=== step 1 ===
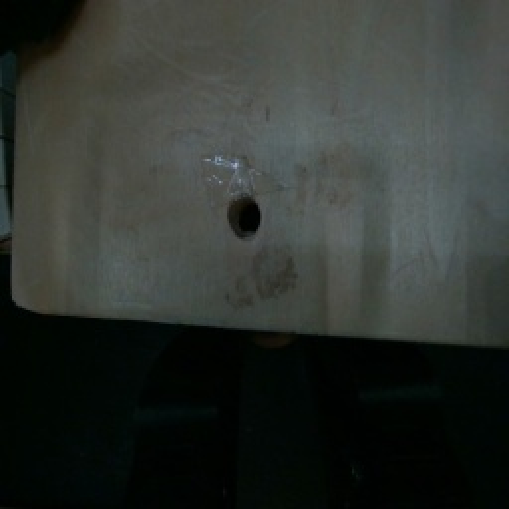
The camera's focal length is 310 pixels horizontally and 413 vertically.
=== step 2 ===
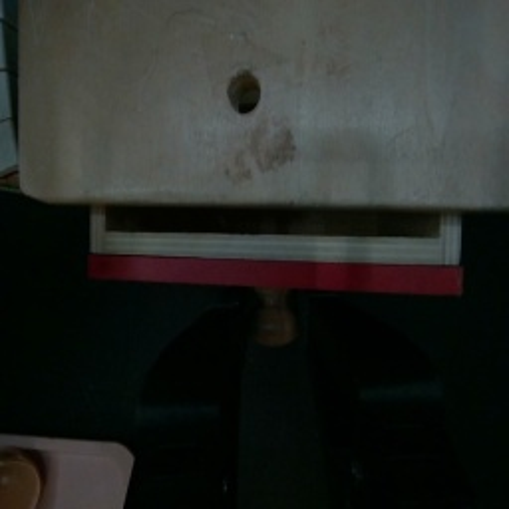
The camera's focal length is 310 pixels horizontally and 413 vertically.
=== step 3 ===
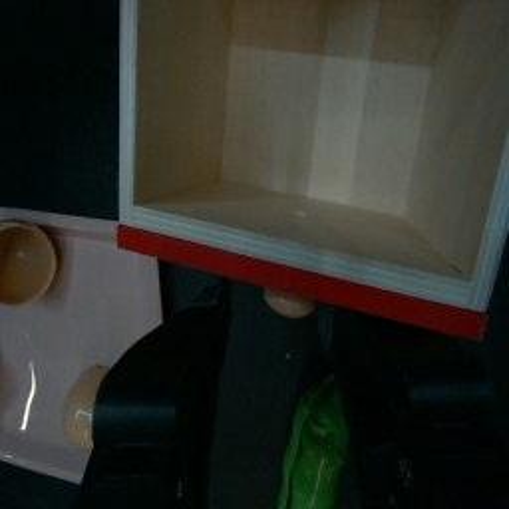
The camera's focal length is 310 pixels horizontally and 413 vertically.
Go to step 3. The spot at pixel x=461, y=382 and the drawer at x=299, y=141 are 11.7 cm apart.
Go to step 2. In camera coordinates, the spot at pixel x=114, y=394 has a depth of 20.6 cm.
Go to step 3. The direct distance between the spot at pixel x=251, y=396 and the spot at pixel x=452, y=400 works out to 13.9 cm.
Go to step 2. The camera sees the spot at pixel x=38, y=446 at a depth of 21.1 cm.
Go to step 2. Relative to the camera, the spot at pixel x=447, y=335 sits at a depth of 16.7 cm.
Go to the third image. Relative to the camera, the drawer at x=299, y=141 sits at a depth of 16.5 cm.
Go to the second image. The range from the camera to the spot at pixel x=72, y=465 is 21.4 cm.
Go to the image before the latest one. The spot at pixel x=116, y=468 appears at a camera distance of 20.7 cm.
